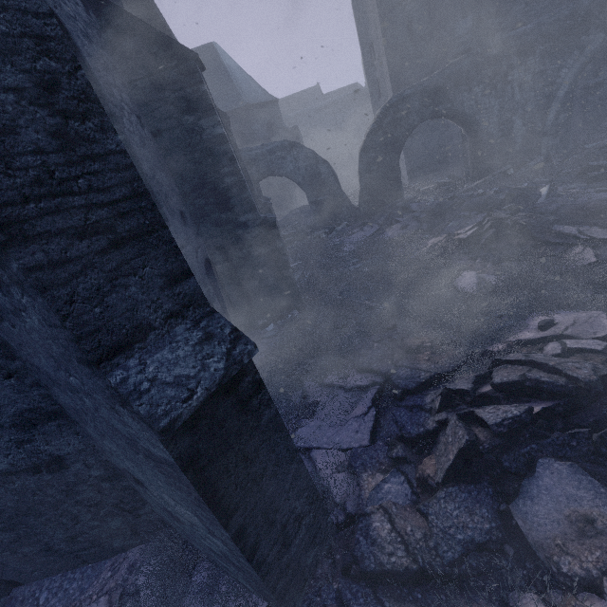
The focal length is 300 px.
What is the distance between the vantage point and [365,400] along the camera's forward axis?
343 centimetres

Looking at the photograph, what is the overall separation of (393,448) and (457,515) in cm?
66

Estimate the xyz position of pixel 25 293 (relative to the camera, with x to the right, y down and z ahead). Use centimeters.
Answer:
(-120, -4, 131)

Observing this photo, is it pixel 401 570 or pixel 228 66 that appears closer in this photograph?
pixel 401 570

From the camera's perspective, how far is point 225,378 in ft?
4.87

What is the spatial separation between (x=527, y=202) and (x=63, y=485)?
389 inches

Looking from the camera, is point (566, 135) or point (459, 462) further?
point (566, 135)

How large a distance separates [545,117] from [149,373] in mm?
14819

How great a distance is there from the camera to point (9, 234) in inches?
43.2

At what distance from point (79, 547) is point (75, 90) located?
4.03 meters

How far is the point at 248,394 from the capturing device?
1714 mm

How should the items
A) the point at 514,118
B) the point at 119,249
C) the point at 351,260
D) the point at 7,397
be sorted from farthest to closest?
the point at 514,118
the point at 351,260
the point at 7,397
the point at 119,249

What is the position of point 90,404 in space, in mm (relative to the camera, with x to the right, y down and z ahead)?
(-1196, 567, 1704)

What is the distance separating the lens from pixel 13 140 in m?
1.11

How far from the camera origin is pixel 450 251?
6.19 m

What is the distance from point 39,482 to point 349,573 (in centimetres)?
274

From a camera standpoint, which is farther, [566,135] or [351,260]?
[566,135]

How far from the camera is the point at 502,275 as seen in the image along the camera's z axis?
5.12 metres

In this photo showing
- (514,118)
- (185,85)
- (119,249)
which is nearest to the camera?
(119,249)

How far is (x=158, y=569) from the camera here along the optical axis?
268 centimetres

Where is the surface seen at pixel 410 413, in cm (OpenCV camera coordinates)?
(106, 110, 301)

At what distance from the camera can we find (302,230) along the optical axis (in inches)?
511

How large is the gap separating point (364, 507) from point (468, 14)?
717 inches
